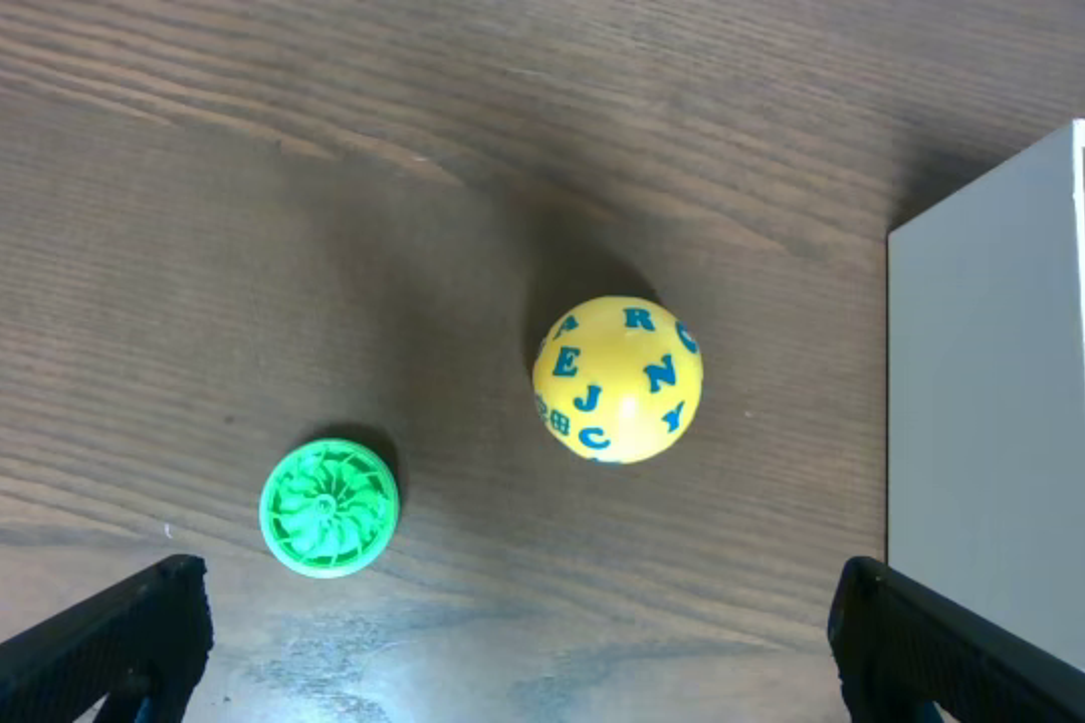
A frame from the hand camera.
Asked to hand over the right-hand one of the two as seen in the picture, which would you give, the yellow ball or the green disc? -> The yellow ball
If someone looked at this image through the back of the sheet, on which side of the green disc would they see the yellow ball, right or left? -> Left
